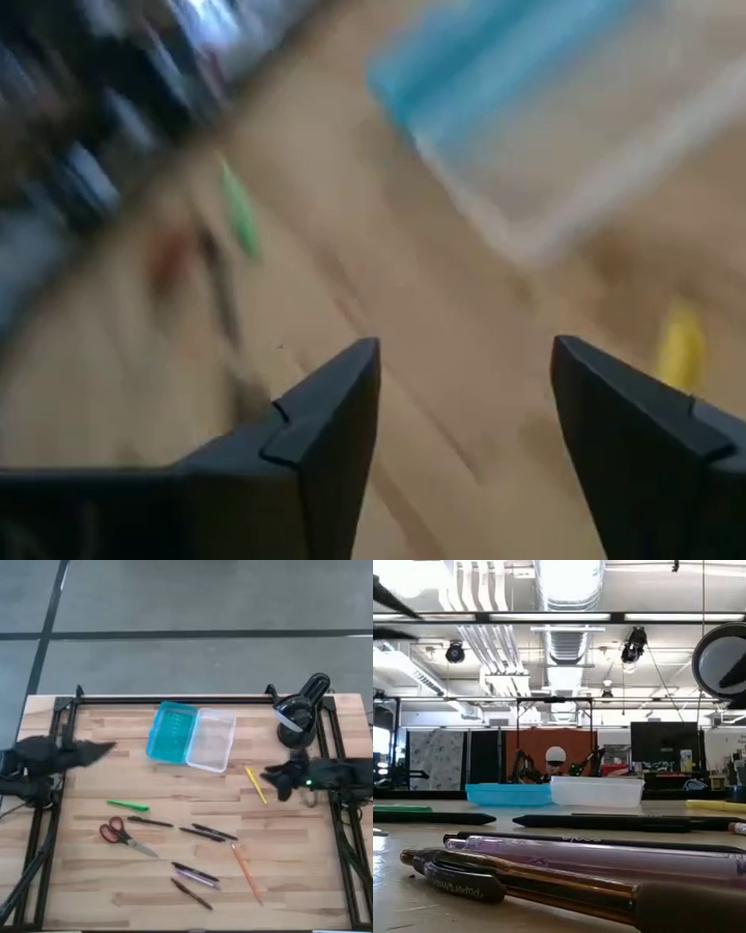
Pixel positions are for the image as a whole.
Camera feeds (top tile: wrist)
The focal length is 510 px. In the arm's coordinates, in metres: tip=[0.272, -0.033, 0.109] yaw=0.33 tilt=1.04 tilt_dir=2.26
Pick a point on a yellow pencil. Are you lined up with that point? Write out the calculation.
Yellow pencil: at (681, 346)
Spot straight below the gripper: (624, 477)
Gap right in the picture ≈ 0.034 m
Gap up in the picture ≈ 0.047 m
Picture right, in the arm's axes = (cos(yaw), sin(yaw)) = (cos(0.33), sin(0.33)) = (0.946, 0.324)
Picture up, in the arm's axes = (-sin(yaw), cos(yaw)) = (-0.324, 0.946)
Move = gap right * picture right + gap up * picture up = 0.034 * (0.946, 0.324) + 0.047 * (-0.324, 0.946) = (0.017, 0.055) m
New position = tip + move = (0.272, -0.033) + (0.017, 0.055) = (0.289, 0.022) m
Length of the move = sqrt(0.017^2 + 0.055^2) = 0.058 m
Lined up (within 0.02 m)? 0.058 >= 0.02, so no
